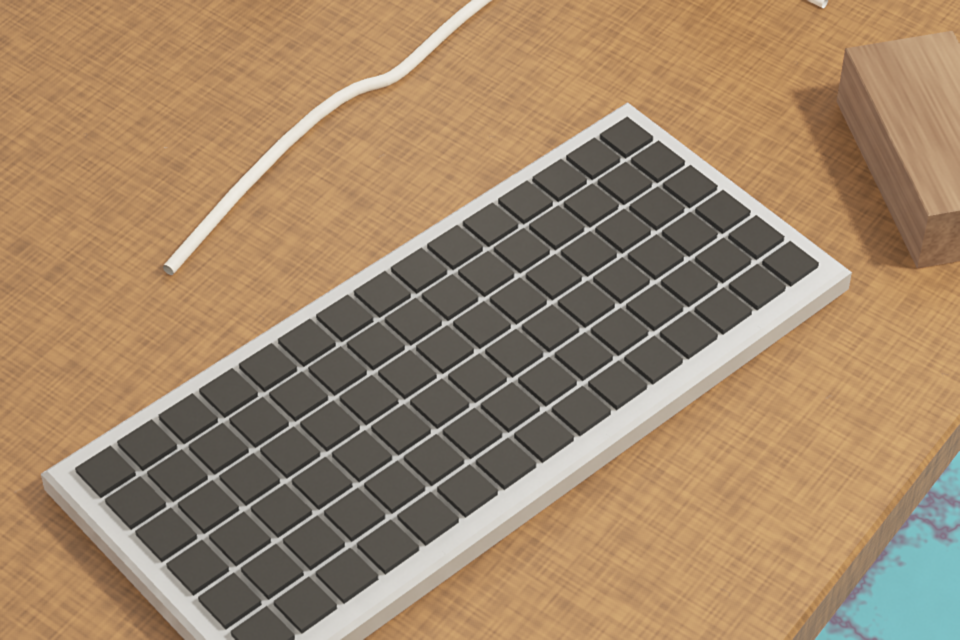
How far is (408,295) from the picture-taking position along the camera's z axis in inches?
35.92

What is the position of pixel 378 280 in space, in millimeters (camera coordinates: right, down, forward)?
(-40, -16, 917)

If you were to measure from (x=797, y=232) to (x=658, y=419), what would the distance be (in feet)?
0.359

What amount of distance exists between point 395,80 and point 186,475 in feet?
0.781

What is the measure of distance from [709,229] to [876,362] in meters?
0.086

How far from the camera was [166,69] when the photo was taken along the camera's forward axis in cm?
102.1

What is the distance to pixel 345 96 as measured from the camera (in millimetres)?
1004

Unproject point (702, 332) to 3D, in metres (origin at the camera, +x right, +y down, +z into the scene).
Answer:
(0.086, 0.005, 0.899)

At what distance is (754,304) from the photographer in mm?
909

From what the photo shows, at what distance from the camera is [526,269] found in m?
0.924

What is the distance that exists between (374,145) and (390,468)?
187 mm

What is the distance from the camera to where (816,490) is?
87.0cm

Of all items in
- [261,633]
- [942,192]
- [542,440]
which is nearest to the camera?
[261,633]

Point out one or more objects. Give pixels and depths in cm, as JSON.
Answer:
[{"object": "block", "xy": [910, 135], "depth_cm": 94.8}]

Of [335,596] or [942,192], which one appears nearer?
[335,596]

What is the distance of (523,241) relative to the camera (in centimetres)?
93.0

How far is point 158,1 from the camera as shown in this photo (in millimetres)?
1051

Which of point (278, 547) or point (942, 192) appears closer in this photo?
point (278, 547)
